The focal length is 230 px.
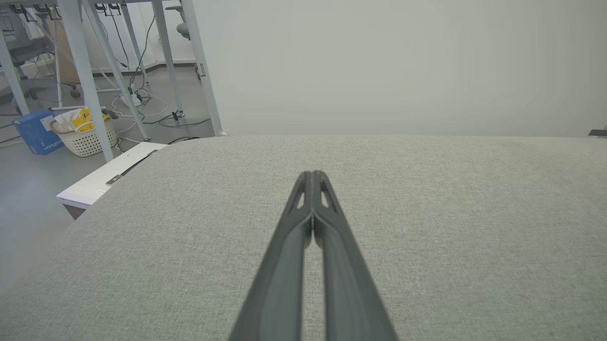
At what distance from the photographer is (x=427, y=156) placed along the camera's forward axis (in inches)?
15.16

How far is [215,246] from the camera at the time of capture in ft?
0.829

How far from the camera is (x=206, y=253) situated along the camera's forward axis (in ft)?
0.809

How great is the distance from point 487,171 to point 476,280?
19.8cm

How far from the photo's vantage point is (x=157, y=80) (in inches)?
94.08

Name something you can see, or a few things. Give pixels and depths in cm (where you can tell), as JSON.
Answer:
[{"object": "white basket", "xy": [86, 138], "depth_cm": 116.5}, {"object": "blue box", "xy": [35, 135]}]

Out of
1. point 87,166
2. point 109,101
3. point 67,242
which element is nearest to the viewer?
point 67,242

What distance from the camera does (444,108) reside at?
64.5cm

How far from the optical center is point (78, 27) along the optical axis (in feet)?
2.478

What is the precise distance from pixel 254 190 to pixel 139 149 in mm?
777

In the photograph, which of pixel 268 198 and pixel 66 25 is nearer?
pixel 268 198

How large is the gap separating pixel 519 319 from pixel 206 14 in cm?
77.4

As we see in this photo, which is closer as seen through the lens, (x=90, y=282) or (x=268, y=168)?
(x=90, y=282)

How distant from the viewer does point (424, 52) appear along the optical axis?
22.41 inches

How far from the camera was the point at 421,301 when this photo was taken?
0.651 feet

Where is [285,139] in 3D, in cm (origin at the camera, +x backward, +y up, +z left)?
(-46.8, 4.6, 3.7)

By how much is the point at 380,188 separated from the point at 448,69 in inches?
18.43

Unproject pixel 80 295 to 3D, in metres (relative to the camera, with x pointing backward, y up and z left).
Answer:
(-0.214, -0.133, 0.220)
